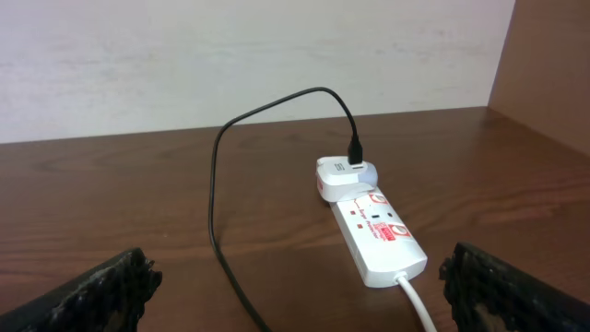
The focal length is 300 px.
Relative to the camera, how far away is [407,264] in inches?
10.67

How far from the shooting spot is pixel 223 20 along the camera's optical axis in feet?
1.676

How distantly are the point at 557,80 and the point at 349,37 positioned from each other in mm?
373

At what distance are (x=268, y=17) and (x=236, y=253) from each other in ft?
1.335

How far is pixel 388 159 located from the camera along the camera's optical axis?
48.3 centimetres

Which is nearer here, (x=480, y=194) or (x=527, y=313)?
(x=527, y=313)

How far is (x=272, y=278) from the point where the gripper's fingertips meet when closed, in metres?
0.205

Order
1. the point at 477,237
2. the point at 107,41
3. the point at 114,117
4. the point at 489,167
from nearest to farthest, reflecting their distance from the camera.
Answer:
1. the point at 477,237
2. the point at 489,167
3. the point at 107,41
4. the point at 114,117

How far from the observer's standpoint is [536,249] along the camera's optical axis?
31.0 cm

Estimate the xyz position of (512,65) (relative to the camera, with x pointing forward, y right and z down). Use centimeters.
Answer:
(60.8, 45.1, -20.5)

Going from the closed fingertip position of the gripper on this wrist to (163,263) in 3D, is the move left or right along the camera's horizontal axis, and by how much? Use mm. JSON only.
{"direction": "left", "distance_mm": 131}

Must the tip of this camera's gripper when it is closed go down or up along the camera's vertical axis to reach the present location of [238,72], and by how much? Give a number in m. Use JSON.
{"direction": "up", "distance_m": 0.207}

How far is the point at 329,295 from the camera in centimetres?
26.8

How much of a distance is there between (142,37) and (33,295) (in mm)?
406

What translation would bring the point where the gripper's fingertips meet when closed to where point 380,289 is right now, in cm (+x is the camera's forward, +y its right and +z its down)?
(17.7, 8.1, 7.9)

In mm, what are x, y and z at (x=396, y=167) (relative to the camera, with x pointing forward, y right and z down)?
(461, 161, 4)

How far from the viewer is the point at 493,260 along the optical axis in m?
0.077

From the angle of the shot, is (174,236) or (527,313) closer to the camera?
(527,313)

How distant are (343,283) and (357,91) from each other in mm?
436

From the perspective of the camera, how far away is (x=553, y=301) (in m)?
0.060

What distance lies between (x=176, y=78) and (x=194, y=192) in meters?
0.249

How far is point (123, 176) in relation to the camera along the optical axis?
0.447 meters

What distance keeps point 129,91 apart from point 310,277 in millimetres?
471

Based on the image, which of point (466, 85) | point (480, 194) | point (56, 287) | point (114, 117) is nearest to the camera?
point (56, 287)

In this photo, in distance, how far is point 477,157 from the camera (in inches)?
18.95

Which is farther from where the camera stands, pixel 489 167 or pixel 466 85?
pixel 466 85

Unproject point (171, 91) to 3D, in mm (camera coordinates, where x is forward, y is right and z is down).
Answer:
(554, -225, -135)
